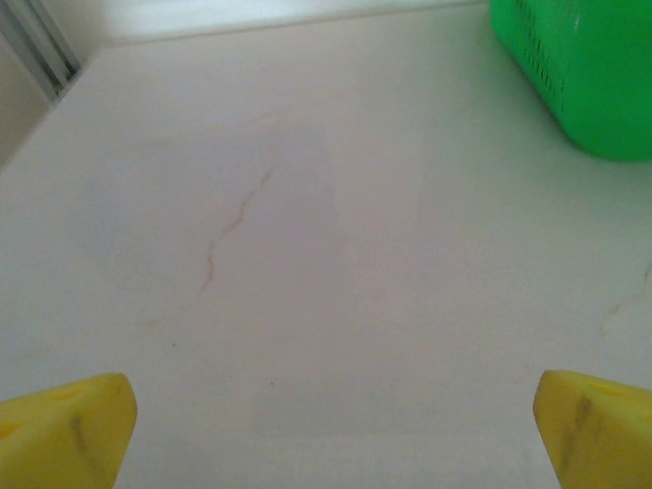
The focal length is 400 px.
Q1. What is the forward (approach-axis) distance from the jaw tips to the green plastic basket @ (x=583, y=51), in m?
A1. 0.146 m

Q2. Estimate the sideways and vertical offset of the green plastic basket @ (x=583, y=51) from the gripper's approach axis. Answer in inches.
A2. 4.8 in right, 2.9 in up

